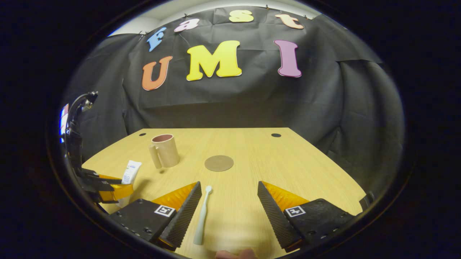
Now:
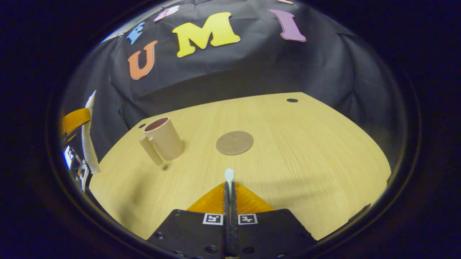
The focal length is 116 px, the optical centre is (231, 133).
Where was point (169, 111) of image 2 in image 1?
[169, 127]
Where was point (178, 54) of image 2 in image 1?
[187, 77]
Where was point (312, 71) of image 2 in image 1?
[300, 107]
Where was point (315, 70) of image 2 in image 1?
[303, 106]
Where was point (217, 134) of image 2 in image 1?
[207, 155]
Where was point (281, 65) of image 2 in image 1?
[273, 102]
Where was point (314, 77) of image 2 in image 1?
[302, 114]
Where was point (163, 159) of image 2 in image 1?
[162, 165]
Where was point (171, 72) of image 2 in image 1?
[179, 93]
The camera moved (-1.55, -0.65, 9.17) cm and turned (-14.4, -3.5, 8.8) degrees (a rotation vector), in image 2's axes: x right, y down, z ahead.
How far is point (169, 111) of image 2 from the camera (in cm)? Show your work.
Same point in image 1: (169, 127)
Lens distortion: too large to triangulate
Depth by eye ≈ 65.9 cm
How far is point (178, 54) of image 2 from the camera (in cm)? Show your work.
Same point in image 1: (187, 77)
Lens distortion: too large to triangulate
Depth by eye ≈ 44.7 cm
